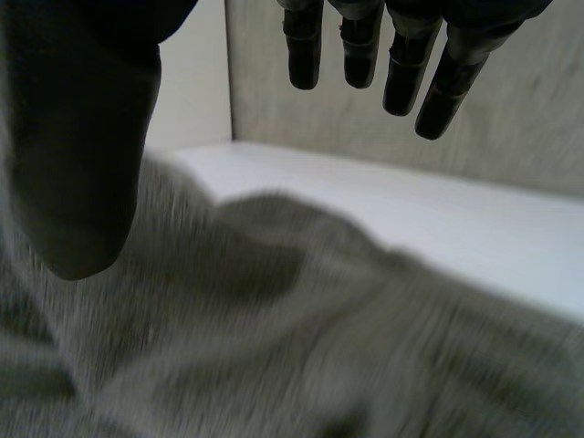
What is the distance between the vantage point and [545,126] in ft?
1.617

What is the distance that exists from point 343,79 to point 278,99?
0.186m

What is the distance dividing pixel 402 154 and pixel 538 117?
21.2cm

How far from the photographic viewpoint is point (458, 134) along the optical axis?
57.5 centimetres

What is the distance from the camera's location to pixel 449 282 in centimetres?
29.3

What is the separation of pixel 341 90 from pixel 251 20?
30.3cm

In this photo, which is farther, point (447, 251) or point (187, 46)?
point (187, 46)

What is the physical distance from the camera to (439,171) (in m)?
0.613

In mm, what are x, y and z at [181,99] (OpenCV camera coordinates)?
(-247, -269, 822)

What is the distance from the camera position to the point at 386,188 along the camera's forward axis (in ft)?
1.754

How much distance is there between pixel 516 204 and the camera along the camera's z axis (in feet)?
1.554

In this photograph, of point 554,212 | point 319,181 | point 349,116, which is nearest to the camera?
point 554,212

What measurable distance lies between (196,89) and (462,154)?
600 mm

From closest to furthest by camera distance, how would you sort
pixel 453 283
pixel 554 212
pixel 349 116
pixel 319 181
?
1. pixel 453 283
2. pixel 554 212
3. pixel 319 181
4. pixel 349 116

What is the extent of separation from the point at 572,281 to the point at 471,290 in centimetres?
10.0

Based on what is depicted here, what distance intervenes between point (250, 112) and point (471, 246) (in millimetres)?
684

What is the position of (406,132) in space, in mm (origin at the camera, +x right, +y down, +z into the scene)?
(209, -148, 636)

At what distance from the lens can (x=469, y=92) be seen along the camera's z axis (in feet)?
1.798

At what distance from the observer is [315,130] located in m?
0.779

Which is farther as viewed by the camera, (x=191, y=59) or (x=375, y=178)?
(x=191, y=59)

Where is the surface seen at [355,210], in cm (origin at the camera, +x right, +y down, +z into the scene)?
(8.2, -0.7, 44.6)

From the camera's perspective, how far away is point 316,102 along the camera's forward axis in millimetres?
758

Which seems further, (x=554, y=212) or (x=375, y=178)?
(x=375, y=178)
